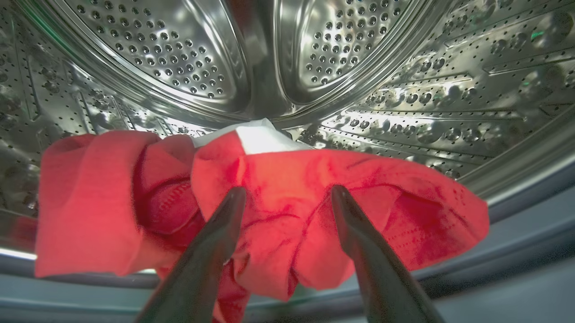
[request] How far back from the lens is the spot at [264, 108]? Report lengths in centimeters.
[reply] 39 cm
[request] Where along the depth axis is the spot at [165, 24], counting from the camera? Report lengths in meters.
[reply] 0.29 m
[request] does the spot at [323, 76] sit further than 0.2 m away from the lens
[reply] yes
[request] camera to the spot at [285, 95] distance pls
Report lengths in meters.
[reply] 0.37 m
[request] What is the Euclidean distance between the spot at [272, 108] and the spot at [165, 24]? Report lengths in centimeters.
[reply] 19 cm
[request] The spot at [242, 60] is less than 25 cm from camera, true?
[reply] no
